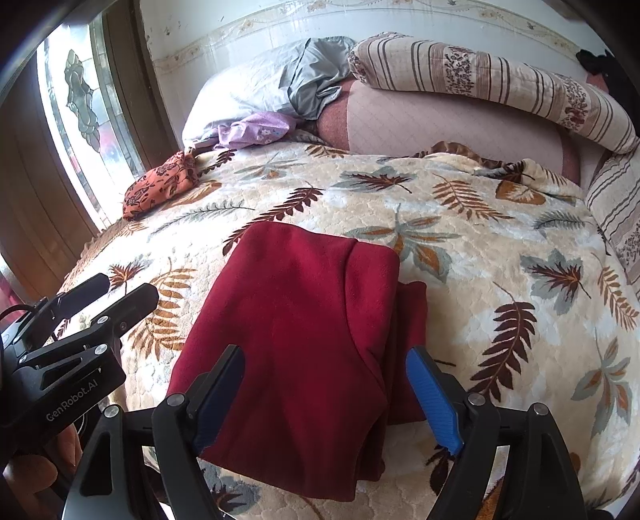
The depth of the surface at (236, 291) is 8.6in.
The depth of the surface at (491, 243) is 11.9in.
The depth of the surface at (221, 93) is 25.1in.
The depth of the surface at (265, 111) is 21.8in.
